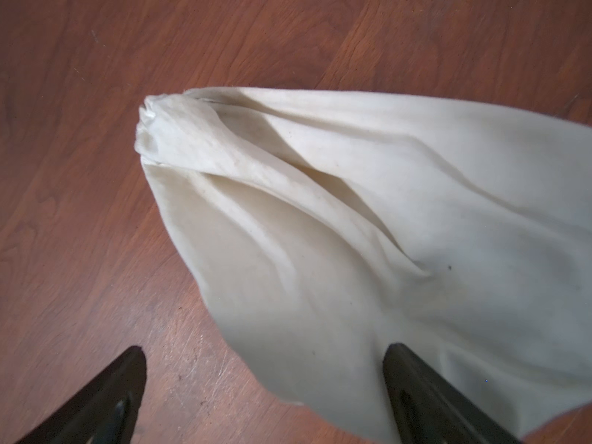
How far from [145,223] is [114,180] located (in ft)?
0.16

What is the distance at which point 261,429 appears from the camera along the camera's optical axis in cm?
20.1

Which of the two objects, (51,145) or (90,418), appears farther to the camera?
(51,145)

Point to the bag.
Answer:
(366, 238)

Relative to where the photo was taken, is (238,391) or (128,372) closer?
(128,372)

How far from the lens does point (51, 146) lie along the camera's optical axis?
0.698ft

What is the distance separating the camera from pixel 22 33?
0.722 ft

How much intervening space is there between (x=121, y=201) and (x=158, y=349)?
0.13 metres

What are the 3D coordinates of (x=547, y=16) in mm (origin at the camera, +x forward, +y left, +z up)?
(224, -201, 155)

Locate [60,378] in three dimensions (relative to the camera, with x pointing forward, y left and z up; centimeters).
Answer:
(20.0, 21.0, -13.0)

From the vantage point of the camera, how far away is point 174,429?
0.654 ft

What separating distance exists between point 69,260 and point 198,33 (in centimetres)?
23.0

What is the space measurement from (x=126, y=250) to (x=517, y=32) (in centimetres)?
37.1

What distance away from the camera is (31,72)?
0.22 meters

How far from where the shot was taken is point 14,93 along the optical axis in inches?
8.50

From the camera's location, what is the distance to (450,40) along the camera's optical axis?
0.22 metres

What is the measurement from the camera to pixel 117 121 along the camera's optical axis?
21.5 cm
